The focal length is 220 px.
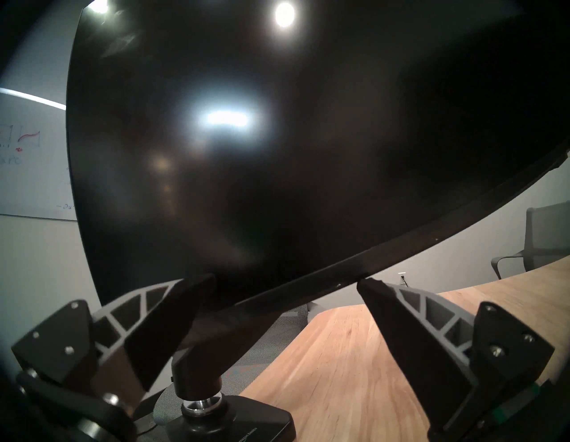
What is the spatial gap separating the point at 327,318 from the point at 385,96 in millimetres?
509

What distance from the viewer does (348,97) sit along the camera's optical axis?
11.2 cm

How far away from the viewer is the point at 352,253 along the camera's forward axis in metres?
0.107

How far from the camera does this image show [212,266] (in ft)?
0.365

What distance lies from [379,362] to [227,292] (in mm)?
285

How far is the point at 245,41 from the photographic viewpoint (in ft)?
0.381

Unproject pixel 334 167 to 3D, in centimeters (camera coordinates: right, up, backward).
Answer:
(2.6, 2.7, -11.1)

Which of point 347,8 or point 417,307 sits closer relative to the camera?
point 417,307

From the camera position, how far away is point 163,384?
125.1 centimetres

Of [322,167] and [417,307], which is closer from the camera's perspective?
[417,307]

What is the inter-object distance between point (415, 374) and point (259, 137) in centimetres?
12.3

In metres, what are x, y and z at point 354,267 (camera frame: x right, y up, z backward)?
(0.035, -0.024, -0.106)

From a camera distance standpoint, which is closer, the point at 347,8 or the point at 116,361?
the point at 116,361

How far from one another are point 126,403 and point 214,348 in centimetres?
13.9

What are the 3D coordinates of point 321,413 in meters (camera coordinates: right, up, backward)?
(0.040, -0.203, -0.197)

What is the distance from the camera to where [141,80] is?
0.118 m

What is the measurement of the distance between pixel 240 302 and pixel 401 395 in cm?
22.5

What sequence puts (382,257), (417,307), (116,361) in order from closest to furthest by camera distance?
(116,361) < (417,307) < (382,257)

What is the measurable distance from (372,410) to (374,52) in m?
0.303

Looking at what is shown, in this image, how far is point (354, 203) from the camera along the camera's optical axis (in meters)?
0.110

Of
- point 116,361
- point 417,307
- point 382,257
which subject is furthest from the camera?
point 382,257

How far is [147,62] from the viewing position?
11.9 centimetres

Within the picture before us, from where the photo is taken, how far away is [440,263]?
2.032 metres
